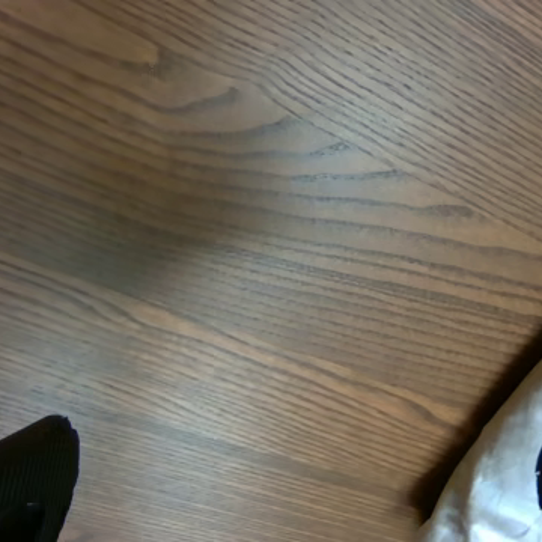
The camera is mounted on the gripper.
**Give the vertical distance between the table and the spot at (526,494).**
It's 0.044 m up.

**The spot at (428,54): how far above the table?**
It's 0.000 m up.

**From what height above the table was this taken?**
It's 0.257 m up.

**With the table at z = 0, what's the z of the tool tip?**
The tips are 0.180 m up.

